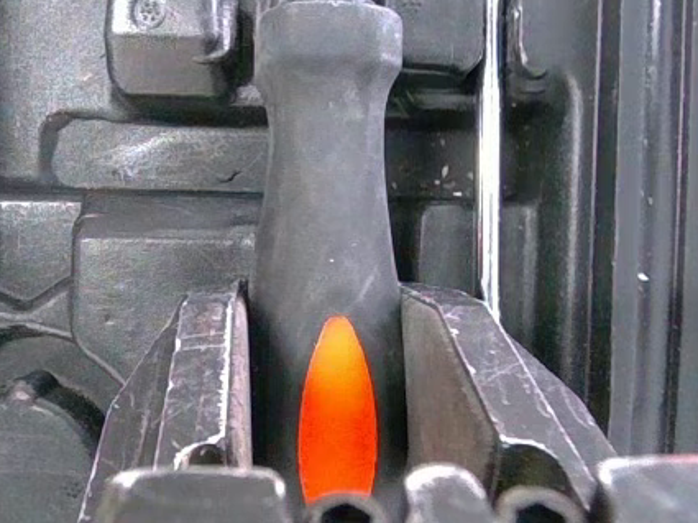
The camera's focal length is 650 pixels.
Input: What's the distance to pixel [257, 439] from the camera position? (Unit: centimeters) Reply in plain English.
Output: Close to 8.6 cm.
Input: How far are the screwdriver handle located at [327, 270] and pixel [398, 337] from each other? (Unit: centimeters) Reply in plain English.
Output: Looks like 1.4 cm.
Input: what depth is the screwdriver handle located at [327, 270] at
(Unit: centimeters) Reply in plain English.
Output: 8.7 cm or so.
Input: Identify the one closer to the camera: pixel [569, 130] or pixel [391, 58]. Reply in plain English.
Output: Closer: pixel [391, 58]
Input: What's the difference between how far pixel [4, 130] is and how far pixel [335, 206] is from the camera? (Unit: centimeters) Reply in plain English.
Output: Estimated 2.7 cm.
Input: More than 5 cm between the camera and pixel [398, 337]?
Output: yes
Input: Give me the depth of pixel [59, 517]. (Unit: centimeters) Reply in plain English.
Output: Roughly 10.5 cm from the viewpoint.
